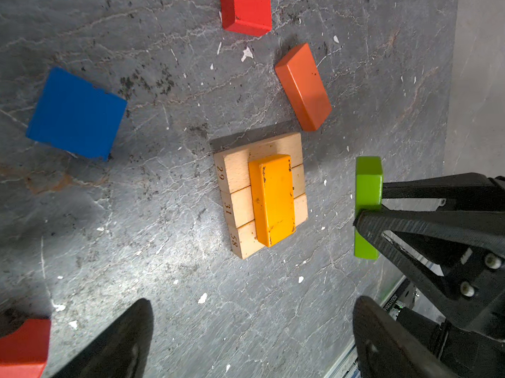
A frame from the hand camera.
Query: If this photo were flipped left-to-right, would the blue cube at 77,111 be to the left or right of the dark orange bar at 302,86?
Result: Right.
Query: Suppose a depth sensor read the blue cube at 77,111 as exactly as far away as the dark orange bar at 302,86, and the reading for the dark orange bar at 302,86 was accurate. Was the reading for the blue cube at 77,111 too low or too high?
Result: Too high.
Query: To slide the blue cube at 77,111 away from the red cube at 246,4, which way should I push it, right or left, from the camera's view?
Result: Left.
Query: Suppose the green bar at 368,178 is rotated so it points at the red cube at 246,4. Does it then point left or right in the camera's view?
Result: Left.
